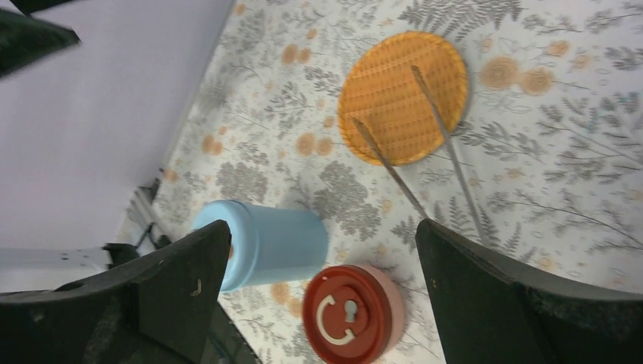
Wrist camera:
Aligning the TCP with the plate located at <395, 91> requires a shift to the right.
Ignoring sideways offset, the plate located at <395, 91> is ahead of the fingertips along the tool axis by 29.8 centimeters.
